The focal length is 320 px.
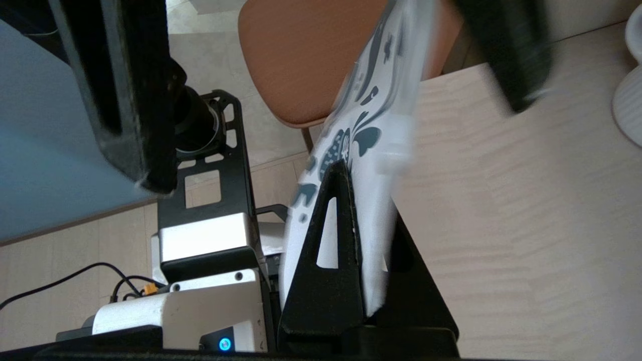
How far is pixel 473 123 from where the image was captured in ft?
1.003

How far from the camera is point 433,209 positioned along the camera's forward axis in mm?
294

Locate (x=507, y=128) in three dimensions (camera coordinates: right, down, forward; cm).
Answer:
(17.2, -4.9, 30.1)

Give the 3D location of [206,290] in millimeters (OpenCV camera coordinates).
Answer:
(-117, 109, 320)

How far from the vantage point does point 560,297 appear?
0.251 metres

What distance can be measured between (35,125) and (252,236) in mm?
716

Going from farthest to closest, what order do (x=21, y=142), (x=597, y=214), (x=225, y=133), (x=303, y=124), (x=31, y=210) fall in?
(x=31, y=210), (x=21, y=142), (x=303, y=124), (x=225, y=133), (x=597, y=214)

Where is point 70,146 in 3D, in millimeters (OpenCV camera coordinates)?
(-707, -96, 889)

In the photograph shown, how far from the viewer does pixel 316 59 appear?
2.400ft

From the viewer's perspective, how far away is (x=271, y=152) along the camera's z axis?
1.324m

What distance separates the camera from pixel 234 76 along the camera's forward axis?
5.013ft

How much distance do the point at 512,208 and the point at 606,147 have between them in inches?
3.78

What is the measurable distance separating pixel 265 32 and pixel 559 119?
2.298 ft

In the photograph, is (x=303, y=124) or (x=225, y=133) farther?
(x=303, y=124)

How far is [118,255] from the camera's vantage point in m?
1.279

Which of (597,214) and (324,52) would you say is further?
(324,52)

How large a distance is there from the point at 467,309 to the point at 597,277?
3.98 inches

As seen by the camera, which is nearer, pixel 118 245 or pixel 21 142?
pixel 21 142

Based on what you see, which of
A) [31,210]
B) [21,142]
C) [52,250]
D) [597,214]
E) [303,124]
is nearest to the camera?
[597,214]

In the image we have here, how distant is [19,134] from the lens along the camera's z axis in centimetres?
79.4

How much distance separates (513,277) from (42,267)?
5.837 feet

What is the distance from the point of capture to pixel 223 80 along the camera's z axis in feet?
5.048

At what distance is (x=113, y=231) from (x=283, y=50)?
1095 mm
